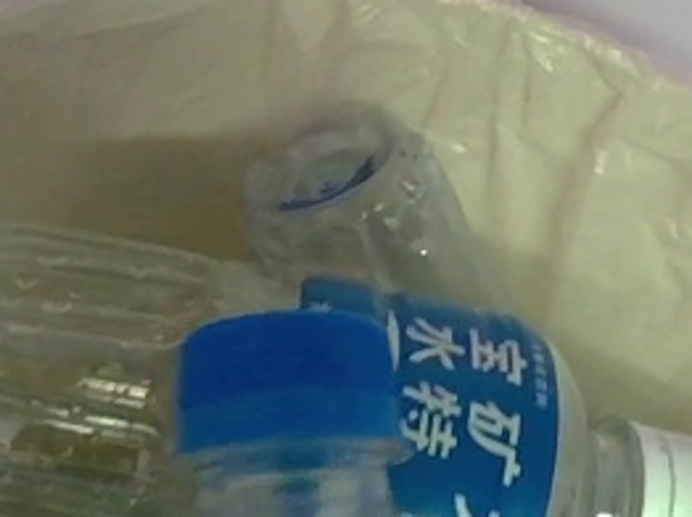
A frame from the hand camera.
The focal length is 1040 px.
* **the spot at column 648, row 447 observed depth:** 19.0 cm
* **Euclidean distance the spot at column 170, row 175 to the spot at column 653, row 360:** 13.2 cm
* **front-most of the spot at column 666, row 491, the spot at column 233, row 80:** the spot at column 666, row 491
* **real distance the spot at column 233, row 80 to the spot at column 627, row 64:** 8.5 cm
* **straight-line distance the spot at column 666, row 491 to the spot at column 656, row 476:** 0.3 cm
